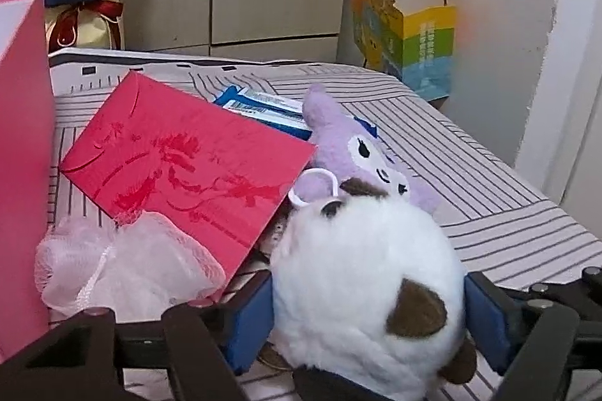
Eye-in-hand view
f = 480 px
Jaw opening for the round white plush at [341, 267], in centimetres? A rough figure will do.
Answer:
around 6cm
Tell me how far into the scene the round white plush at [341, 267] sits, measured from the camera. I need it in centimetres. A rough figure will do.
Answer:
around 14cm
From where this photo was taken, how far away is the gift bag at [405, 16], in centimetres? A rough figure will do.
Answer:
around 74cm
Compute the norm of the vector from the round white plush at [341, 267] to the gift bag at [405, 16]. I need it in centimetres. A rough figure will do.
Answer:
around 67cm
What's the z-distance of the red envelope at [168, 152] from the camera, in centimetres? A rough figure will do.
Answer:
around 26cm
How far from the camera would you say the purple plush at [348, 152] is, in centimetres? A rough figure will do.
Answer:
around 25cm
